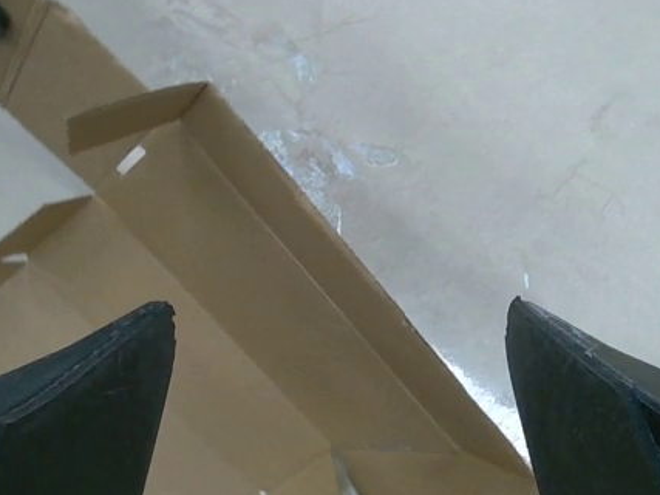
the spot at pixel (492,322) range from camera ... 34.8 cm.
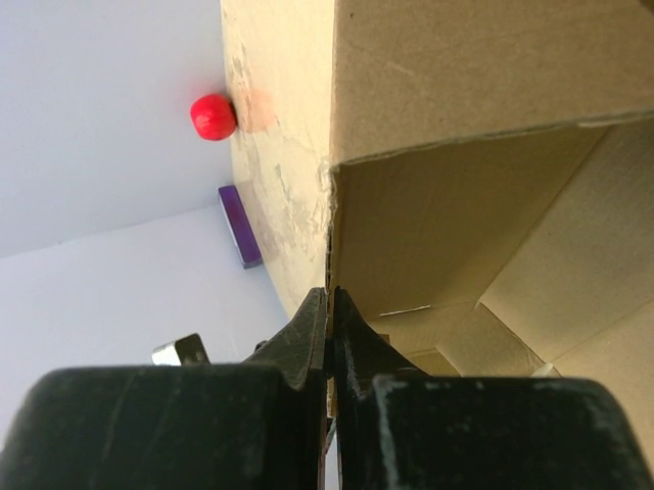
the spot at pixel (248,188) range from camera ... 78.8 cm.
